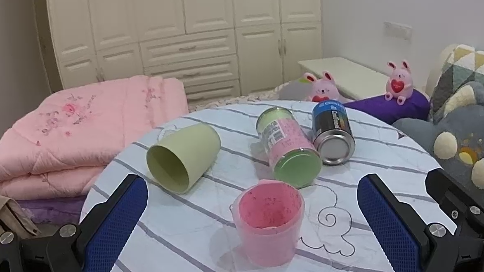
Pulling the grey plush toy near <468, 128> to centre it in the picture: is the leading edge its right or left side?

Left.

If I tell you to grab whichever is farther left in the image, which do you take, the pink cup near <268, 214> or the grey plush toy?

The pink cup.

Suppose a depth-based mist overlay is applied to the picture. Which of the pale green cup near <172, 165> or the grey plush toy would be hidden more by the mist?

The grey plush toy.

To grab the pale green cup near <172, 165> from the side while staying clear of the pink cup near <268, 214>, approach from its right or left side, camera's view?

Left.

